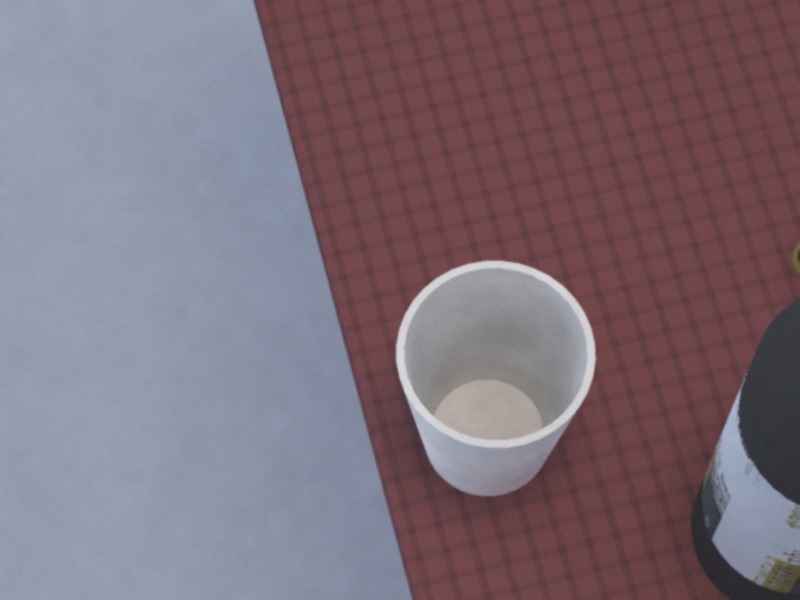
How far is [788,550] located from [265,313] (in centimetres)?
103.0

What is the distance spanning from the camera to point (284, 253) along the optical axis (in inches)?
74.42

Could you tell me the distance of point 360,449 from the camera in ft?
6.000

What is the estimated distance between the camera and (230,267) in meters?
1.886

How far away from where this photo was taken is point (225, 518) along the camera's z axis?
180.9 cm

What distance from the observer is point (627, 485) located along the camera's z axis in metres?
0.987

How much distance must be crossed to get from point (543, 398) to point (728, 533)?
0.112 meters

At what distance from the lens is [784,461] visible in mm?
802

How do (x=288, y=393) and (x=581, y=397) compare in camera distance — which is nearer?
(x=581, y=397)

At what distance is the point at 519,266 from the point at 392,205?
13.6 centimetres

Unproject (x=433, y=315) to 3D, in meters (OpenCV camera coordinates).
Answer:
(0.013, 0.006, 0.926)

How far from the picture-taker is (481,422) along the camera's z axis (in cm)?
99.3

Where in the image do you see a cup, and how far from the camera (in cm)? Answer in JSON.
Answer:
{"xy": [493, 372], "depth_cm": 99.4}

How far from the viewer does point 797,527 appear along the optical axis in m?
0.849

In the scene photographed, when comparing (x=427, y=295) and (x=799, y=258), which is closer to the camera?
(x=427, y=295)

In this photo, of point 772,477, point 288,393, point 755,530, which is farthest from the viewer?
point 288,393

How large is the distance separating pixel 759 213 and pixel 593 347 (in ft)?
0.553

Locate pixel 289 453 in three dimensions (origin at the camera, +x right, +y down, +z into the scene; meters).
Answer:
(-0.087, 0.121, 1.828)
